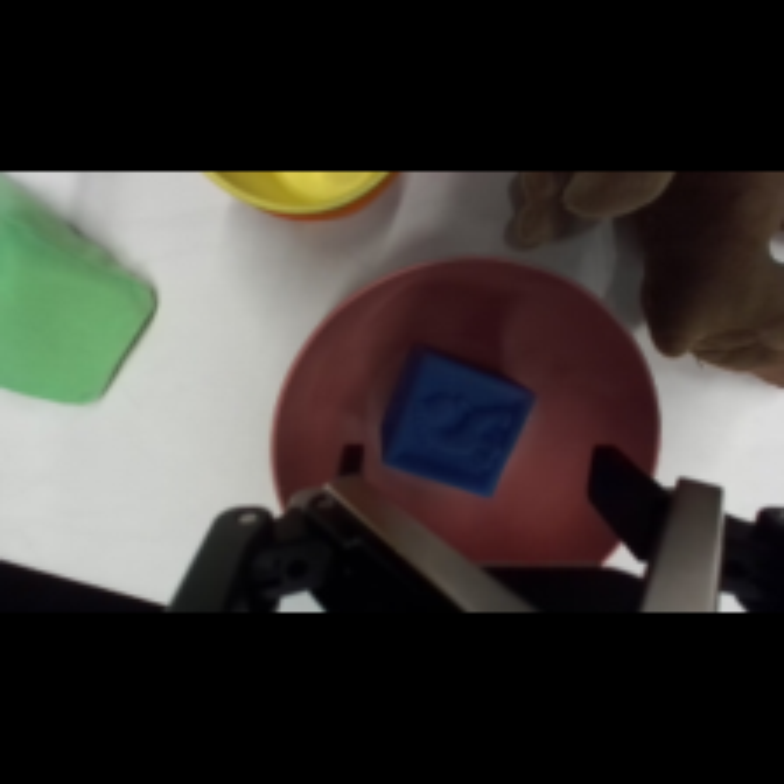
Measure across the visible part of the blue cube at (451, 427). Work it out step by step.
True size ≈ 6.3 cm
Opposite edges: (432, 479), (475, 364)
Size in the image = sqrt((475 - 432)^2 + (479 - 364)^2) = 123 px
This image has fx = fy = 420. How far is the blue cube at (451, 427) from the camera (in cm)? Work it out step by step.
Distance = focal length * true size / size in the image = 420 * 6.3 / 123 = 21.5 cm
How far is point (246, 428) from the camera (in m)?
0.25
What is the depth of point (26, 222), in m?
0.19
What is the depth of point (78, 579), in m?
0.27
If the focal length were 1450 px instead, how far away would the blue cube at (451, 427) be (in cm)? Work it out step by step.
Distance = focal length * true size / size in the image = 1450 * 6.3 / 123 = 74.3 cm
